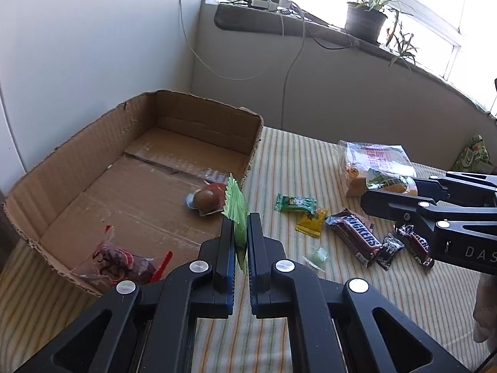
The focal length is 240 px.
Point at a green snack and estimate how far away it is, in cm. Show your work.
Position in the image: (285, 203)
Opposite edges: (275, 201), (316, 207)
Size in pixels = √((316 − 275)² + (207 − 201)²) = 41 px
Actual size ≈ 4.7 cm
Depth = focal length × actual size / size in pixels = 240 × 4.7 / 41 = 27.5 cm
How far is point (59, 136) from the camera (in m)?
0.209
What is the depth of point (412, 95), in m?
0.633
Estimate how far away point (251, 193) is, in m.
0.270
